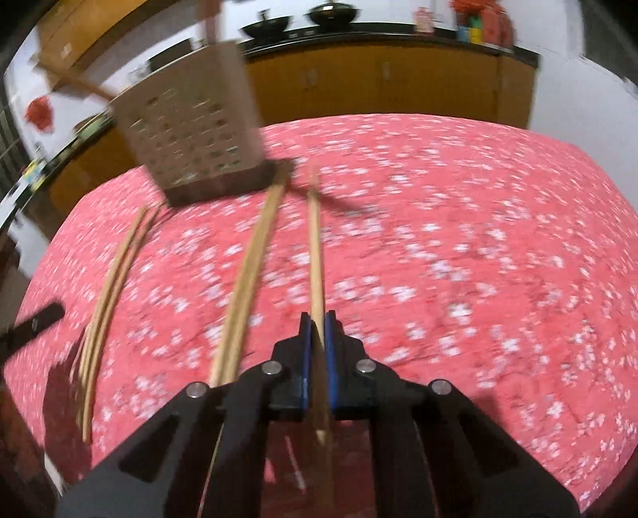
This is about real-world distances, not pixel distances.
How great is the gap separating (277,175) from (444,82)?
1398 mm

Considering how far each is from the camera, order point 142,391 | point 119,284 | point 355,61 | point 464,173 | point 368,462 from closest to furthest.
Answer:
point 368,462 → point 142,391 → point 119,284 → point 464,173 → point 355,61

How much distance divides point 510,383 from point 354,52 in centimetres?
137.1

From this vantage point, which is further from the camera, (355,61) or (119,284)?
(355,61)

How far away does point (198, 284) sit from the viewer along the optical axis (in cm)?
16.1

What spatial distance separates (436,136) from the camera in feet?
0.833

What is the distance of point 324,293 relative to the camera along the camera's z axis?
14.1 cm

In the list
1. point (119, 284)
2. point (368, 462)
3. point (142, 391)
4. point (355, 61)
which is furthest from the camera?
point (355, 61)

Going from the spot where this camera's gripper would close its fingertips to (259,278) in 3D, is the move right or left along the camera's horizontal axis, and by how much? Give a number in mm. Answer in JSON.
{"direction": "left", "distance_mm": 39}

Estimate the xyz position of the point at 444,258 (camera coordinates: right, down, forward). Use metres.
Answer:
(0.082, -0.001, 0.144)

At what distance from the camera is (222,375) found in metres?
0.116

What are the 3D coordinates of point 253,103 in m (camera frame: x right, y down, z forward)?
(-0.060, -0.145, 0.188)

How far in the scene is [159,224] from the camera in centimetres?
22.0

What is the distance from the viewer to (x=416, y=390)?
0.069 m

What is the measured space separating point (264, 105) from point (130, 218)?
46.00 inches

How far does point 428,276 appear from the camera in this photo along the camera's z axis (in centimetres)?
13.8

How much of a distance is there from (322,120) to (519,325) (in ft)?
1.105

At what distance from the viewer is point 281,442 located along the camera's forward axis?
0.307 ft

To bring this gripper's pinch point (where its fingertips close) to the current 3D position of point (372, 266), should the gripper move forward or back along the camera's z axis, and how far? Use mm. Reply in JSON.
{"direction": "forward", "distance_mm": 20}

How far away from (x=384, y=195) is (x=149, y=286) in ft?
0.685

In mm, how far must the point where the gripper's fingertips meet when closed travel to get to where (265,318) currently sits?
33

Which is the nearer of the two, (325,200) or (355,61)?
(325,200)

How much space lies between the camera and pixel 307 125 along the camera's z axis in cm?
30.8

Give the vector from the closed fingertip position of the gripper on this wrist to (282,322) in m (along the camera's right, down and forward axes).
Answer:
(-0.021, -0.001, 0.005)

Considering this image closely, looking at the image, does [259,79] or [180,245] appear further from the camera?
[259,79]

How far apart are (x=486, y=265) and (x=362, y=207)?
0.102m

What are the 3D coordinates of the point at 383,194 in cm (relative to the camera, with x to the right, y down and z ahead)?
(5.4, -5.3, 19.1)
